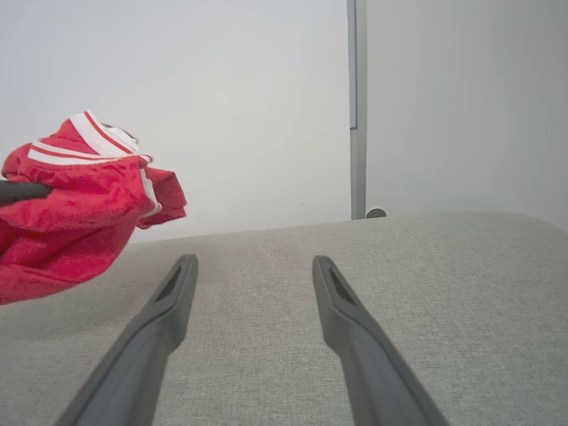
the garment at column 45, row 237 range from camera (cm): 19.6
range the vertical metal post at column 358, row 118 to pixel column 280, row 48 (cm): 19.3
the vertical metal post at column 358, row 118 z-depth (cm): 57.4
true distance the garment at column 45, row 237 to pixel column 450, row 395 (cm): 30.0
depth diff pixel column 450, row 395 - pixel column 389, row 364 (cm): 12.7
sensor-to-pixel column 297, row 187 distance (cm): 61.4
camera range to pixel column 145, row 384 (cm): 6.4
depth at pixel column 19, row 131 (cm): 52.9
